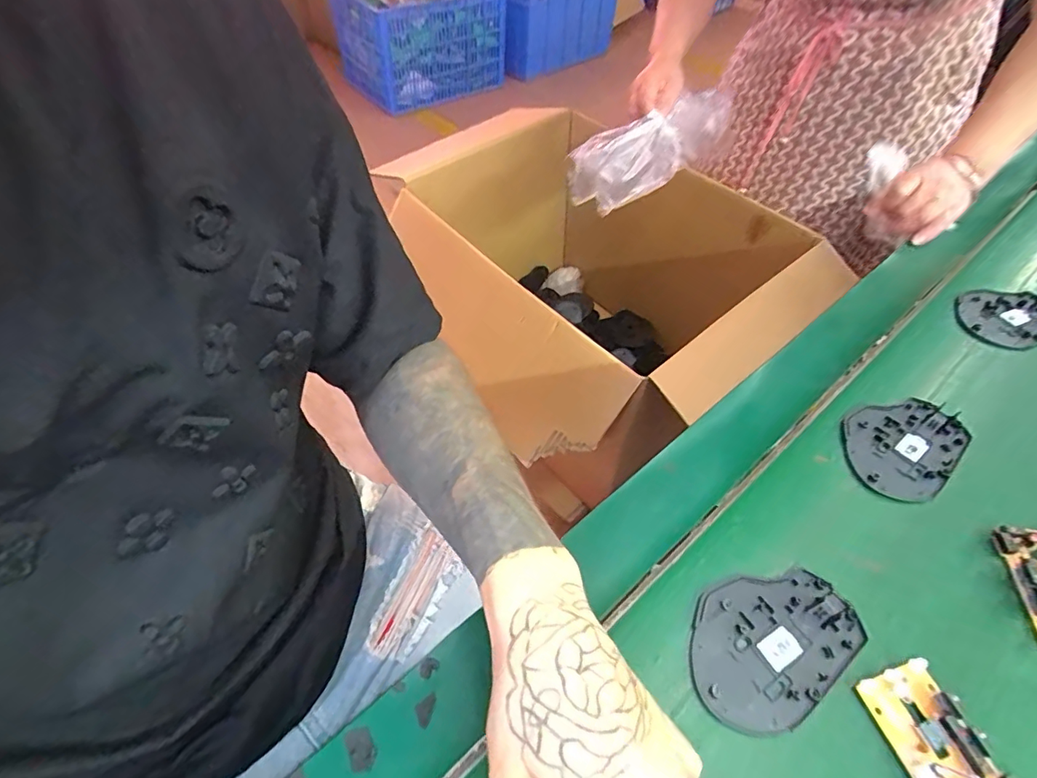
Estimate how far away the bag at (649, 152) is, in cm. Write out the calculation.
Edges: (568, 190), (730, 111)
Real size: about 24.8 cm
Apparent size = sqrt((730 - 568)^2 + (190 - 111)^2) = 180 px
Focal length: about 510 px
Depth = focal length * real size / apparent size = 510 * 24.8 / 180 = 70.3 cm
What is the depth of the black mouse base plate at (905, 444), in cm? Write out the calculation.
Edges: (841, 440), (971, 440)
Real size: about 10.0 cm
Apparent size = 971 - 841 = 130 px
Depth = focal length * real size / apparent size = 510 * 10.0 / 130 = 39.2 cm
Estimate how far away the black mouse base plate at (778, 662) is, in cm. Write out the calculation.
Edges: (689, 641), (867, 640)
Real size: about 10.4 cm
Apparent size = sqrt((867 - 689)^2 + (641 - 640)^2) = 178 px
Depth = focal length * real size / apparent size = 510 * 10.4 / 178 = 29.8 cm
